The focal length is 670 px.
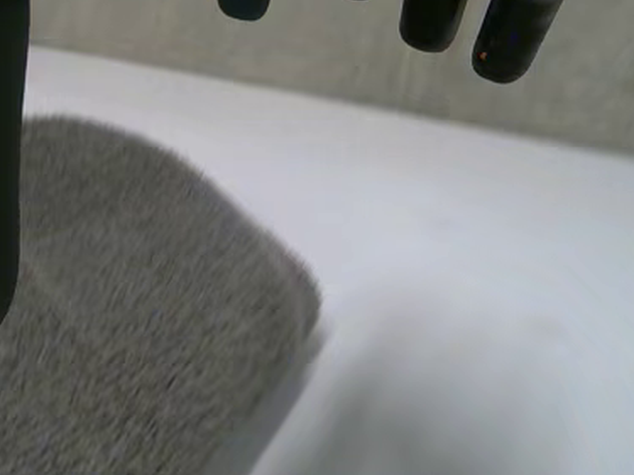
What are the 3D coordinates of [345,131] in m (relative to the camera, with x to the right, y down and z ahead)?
(0.026, -0.103, 0.651)

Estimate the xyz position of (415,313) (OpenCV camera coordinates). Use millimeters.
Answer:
(57, 45, 413)

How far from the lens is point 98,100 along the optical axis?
2.268ft

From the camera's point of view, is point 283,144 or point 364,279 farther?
point 283,144

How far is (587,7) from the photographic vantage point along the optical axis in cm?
60.0

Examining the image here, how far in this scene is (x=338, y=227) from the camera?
49.6cm

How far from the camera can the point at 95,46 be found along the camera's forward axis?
0.837m

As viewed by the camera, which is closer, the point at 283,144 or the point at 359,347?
the point at 359,347

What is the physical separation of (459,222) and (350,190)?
0.292 feet

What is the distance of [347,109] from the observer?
703mm

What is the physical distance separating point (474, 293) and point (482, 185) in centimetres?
15.6

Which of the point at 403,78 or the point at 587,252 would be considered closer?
the point at 587,252

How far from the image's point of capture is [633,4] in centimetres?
58.6

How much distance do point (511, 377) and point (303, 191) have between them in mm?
232

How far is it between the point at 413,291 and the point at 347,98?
34.1cm

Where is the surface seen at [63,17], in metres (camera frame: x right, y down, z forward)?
(-0.337, -0.294, 0.845)

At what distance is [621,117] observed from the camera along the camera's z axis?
62.4 centimetres

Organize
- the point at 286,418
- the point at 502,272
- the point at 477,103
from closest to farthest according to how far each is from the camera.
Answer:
the point at 286,418
the point at 502,272
the point at 477,103

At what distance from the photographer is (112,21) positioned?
0.813 meters

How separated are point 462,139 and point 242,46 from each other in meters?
0.274

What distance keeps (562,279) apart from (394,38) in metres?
0.326

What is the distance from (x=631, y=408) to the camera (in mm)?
362

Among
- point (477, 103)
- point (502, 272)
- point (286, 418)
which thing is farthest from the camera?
point (477, 103)
